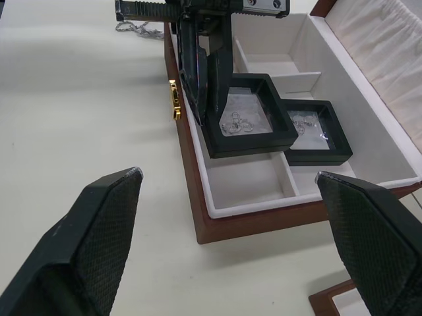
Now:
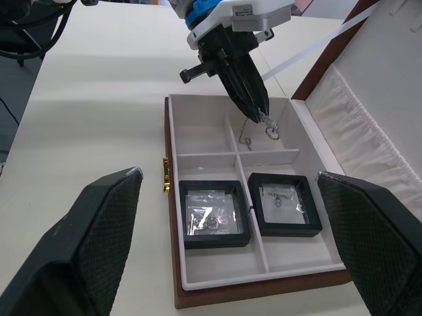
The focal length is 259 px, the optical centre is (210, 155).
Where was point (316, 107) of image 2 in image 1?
[341, 21]
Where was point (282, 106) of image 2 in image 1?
[299, 25]
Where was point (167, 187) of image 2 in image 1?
[178, 112]
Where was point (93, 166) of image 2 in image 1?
[88, 100]
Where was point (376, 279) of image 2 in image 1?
on the gripper
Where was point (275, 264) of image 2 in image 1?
[302, 193]
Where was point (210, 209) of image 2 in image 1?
hidden
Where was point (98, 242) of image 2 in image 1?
on the gripper
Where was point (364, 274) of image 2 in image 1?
on the gripper
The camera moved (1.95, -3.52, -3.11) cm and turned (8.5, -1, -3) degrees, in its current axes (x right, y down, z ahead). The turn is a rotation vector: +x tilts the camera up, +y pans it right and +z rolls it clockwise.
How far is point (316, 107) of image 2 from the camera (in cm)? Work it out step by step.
Same point in image 1: (341, 21)
Lens distortion: small
Without the rotation = (341, 21) rotated by (-8.5, 1, 3) degrees = (344, 72)
Shift in y = 72 - 107 = -35 px
Pixels from centre = 72 - 155 = -83 px
Depth = (focal length * move down - pixels from centre * move ahead) / shift = (259 * (-3.52) - (-83) * (-3.11)) / (-35) = (-911.68 - 258.13) / (-35) = -1169.81 / (-35) = 33.4 cm
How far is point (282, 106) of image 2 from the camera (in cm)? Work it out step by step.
Same point in image 1: (299, 25)
Lens distortion: small
Without the rotation = (299, 25) rotated by (-8.5, 1, 3) degrees = (304, 74)
Shift in y = 74 - 106 = -32 px
Pixels from centre = 74 - 155 = -81 px
Depth = (focal length * move down - pixels from centre * move ahead) / shift = (259 * (-3.52) - (-81) * (-3.11)) / (-32) = (-911.68 - 251.91) / (-32) = -1163.59 / (-32) = 36.4 cm
